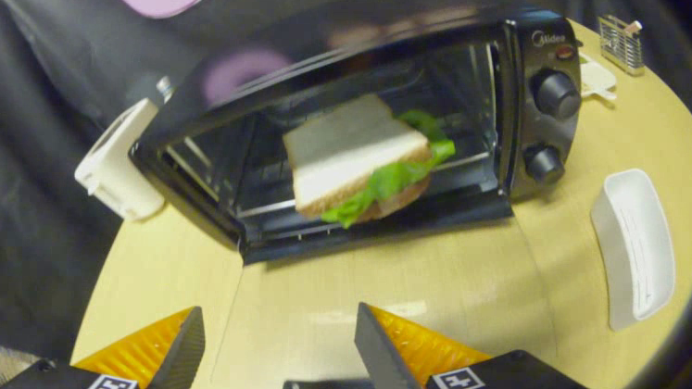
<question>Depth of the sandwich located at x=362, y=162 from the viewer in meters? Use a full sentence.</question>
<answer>In this image, the depth of the sandwich located at x=362, y=162 is roughly 0.237m.</answer>
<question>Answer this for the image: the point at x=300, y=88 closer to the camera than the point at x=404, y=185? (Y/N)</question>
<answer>Y</answer>
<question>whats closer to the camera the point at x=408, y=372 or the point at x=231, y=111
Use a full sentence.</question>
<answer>For the point at x=408, y=372 versus the point at x=231, y=111, closer to the camera is the point at x=408, y=372.</answer>
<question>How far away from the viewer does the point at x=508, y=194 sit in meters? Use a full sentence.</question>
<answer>Looking through the camera, the point at x=508, y=194 is about 0.251m away.</answer>
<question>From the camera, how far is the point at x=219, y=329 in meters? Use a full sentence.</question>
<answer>The estimated depth of the point at x=219, y=329 from the camera is 0.275m.</answer>
